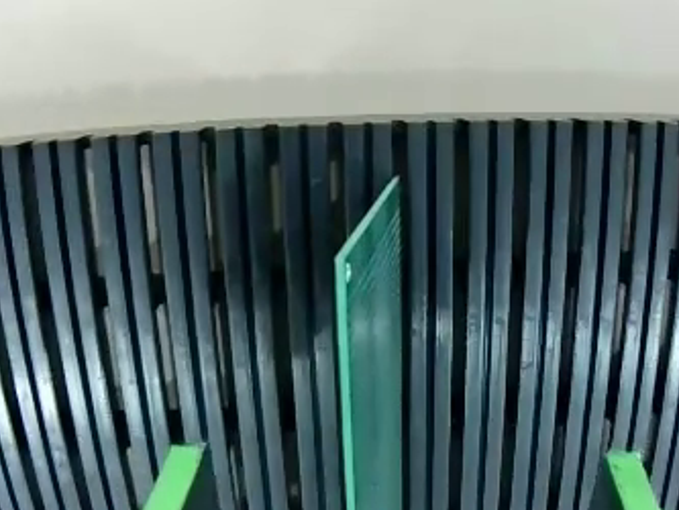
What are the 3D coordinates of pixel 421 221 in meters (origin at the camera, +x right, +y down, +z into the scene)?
(0.021, -0.009, 0.185)

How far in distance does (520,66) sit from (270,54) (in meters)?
0.070

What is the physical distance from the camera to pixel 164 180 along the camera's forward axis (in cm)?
17.8

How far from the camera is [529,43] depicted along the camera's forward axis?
19.5 centimetres

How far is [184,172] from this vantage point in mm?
178

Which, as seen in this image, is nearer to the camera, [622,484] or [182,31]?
[622,484]

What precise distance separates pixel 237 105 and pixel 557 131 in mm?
86

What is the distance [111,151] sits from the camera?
0.176m

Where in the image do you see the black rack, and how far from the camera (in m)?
(657,286), 0.193 m

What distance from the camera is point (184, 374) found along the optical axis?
0.192m

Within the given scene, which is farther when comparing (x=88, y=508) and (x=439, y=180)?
(x=88, y=508)

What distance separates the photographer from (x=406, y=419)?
0.202 m

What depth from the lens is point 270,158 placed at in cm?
18.2

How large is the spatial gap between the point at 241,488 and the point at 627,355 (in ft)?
0.391

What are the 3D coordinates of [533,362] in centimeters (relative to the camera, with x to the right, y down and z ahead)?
(5.4, 3.0, 19.6)

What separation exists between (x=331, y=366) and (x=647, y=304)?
0.092 m

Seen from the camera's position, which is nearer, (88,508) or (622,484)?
(622,484)

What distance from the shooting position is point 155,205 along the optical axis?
0.182 metres

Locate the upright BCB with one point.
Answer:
(370,349)
